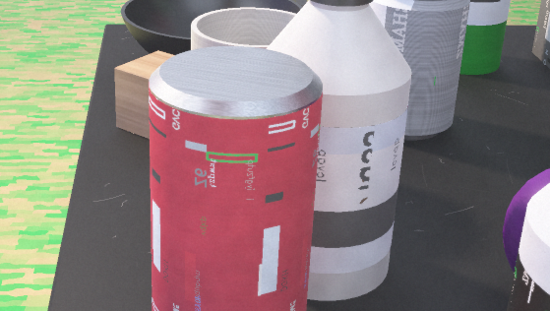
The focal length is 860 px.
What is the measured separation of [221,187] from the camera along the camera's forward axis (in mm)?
310

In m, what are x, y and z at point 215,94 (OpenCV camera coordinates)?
(-0.021, -0.021, 0.304)

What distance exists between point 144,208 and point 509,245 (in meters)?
0.192

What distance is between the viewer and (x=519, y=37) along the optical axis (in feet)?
2.518

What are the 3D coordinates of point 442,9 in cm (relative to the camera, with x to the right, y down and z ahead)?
(10.0, -8.8, 52.4)

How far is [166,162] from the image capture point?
0.317m

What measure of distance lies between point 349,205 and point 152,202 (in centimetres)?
9.3

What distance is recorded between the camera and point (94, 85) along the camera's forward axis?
627 mm

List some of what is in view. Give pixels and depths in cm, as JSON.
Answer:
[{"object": "bottle", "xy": [350, 126], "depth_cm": 36.6}, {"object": "jar", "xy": [425, 31], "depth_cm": 52.8}, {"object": "can", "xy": [232, 204], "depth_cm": 31.3}]

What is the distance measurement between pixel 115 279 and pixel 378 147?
5.51 inches

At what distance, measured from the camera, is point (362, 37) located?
1.199ft

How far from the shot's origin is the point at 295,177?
12.59 inches

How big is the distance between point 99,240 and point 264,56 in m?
0.155

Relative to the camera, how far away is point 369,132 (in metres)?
0.370

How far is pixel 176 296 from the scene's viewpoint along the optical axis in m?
0.339
